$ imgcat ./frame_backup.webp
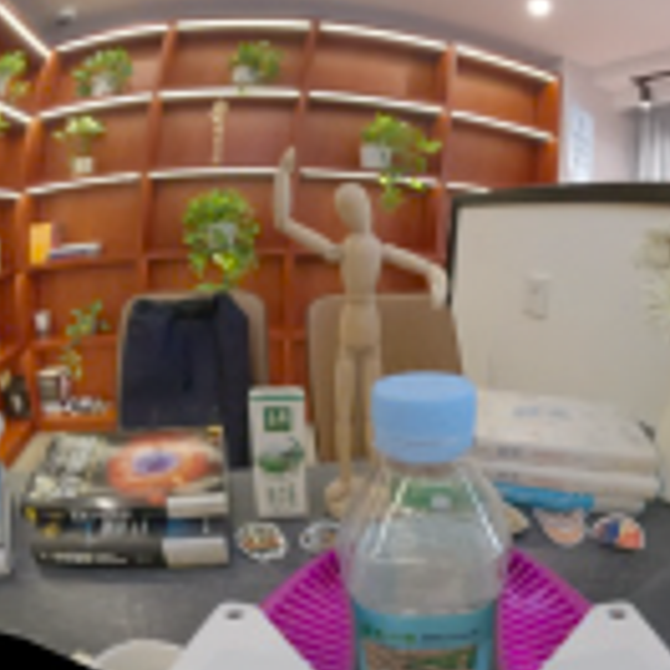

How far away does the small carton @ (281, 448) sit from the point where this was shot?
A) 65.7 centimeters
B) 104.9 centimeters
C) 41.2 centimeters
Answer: C
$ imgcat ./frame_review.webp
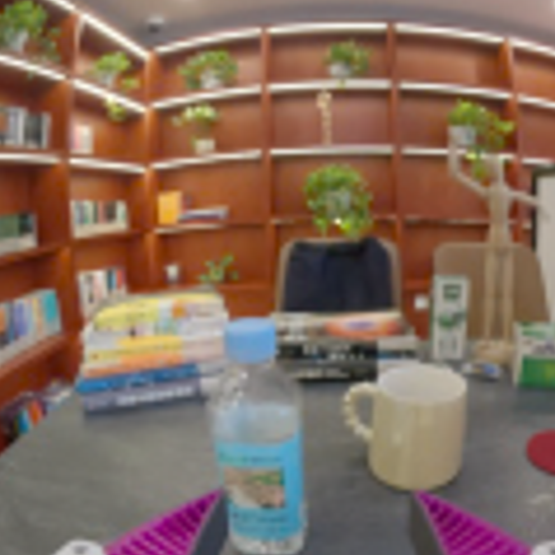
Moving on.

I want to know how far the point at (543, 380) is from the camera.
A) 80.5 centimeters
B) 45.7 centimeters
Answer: B
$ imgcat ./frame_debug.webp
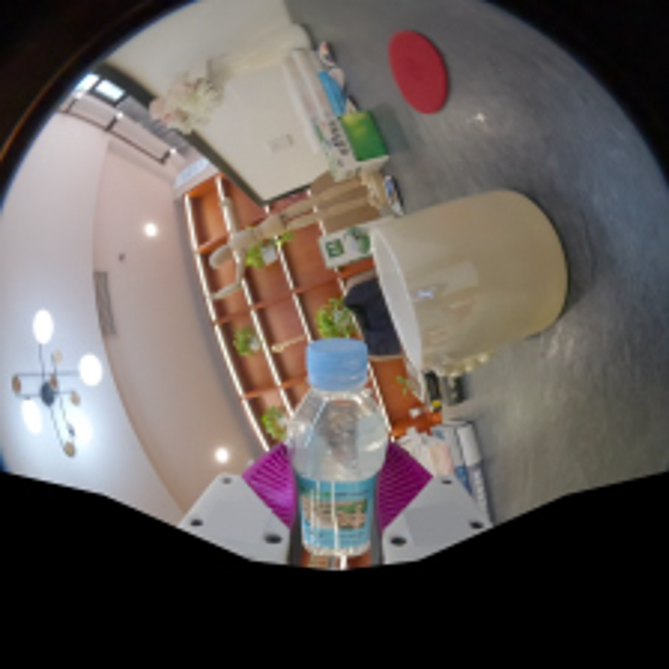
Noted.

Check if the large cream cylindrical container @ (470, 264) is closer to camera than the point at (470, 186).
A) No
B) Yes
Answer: B
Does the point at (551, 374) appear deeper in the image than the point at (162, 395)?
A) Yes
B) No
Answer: B
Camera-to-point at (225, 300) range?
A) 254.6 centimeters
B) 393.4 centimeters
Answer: A
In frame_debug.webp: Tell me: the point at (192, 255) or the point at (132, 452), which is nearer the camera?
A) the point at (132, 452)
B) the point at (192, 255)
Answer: A
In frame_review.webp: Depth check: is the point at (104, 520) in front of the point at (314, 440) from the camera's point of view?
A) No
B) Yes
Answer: B
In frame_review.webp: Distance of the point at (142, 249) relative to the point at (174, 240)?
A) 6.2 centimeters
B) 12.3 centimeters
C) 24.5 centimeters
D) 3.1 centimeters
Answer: C
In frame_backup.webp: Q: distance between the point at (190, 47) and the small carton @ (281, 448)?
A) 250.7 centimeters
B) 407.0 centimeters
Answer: A
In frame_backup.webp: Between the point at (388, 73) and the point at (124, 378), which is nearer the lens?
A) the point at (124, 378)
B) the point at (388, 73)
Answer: A
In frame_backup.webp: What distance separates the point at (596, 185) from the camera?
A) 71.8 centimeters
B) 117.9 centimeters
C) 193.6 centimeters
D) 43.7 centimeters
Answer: A
